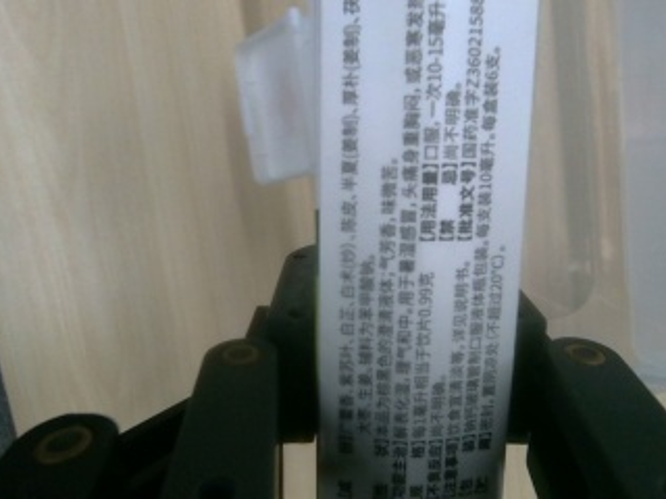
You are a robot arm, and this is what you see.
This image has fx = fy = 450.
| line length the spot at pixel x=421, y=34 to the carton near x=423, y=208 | 24 mm |
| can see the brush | no |
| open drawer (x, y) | can't see any open drawer |
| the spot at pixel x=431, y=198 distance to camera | 66 mm |
